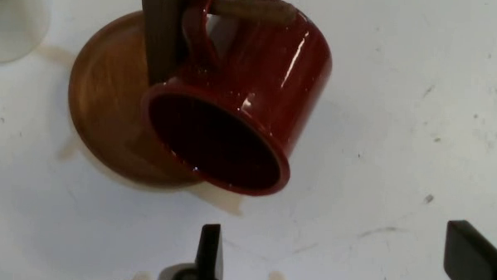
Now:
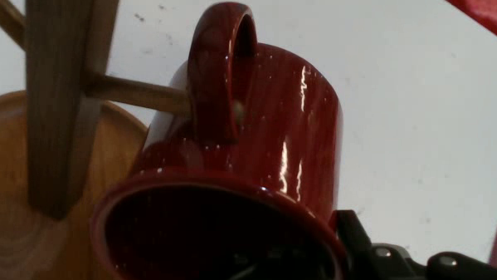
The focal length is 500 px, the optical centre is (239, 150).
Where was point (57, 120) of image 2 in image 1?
[166, 30]
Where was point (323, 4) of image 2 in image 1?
out of view
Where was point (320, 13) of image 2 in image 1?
out of view
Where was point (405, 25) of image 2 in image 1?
out of view
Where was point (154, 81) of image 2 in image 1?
out of view
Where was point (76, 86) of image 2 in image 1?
[177, 3]
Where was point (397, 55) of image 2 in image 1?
out of view
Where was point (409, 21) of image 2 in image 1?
out of view
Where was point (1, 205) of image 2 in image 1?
[131, 101]
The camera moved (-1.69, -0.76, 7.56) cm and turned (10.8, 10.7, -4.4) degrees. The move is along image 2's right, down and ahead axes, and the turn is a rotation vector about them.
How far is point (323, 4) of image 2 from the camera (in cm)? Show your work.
Same point in image 1: out of view, so can't triangulate
Depth ≈ 49.9 cm
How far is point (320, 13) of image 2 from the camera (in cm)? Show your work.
Same point in image 1: out of view, so can't triangulate
Depth ≈ 49.1 cm
